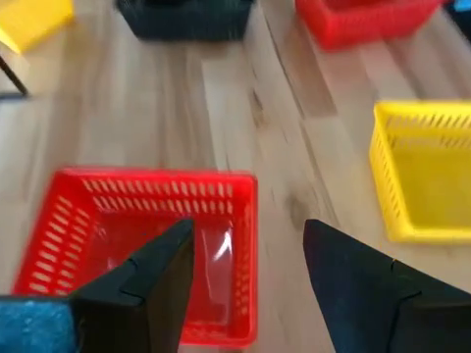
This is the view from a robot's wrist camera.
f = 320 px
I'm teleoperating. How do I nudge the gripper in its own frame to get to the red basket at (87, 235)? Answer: Left: 127 millimetres, down: 80 millimetres and forward: 136 millimetres
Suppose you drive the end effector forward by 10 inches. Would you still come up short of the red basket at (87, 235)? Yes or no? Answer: No
